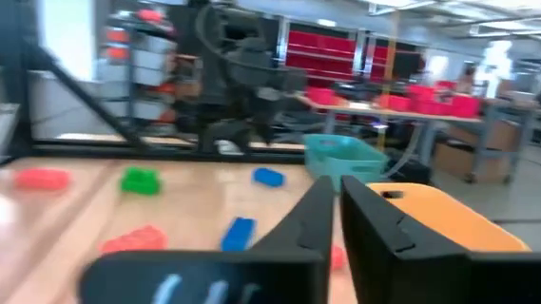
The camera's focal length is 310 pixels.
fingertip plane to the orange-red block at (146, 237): 21.1 centimeters
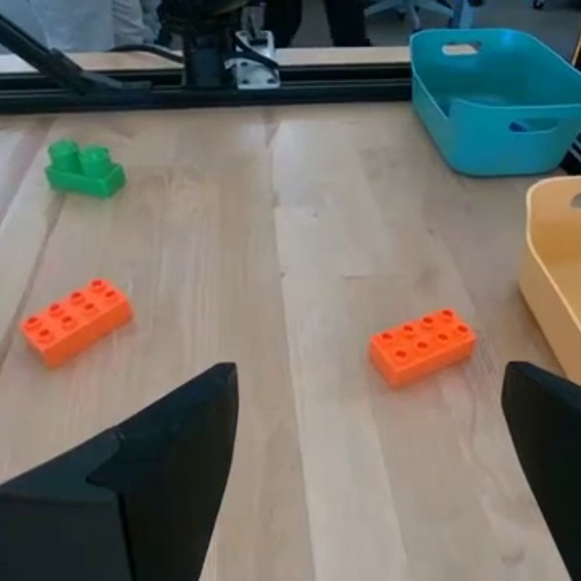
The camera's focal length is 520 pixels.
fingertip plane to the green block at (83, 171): 37.1 centimeters
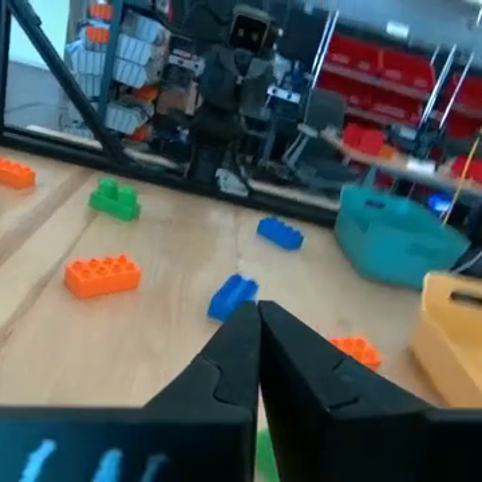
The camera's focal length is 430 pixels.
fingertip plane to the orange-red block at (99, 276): 25.5 centimeters
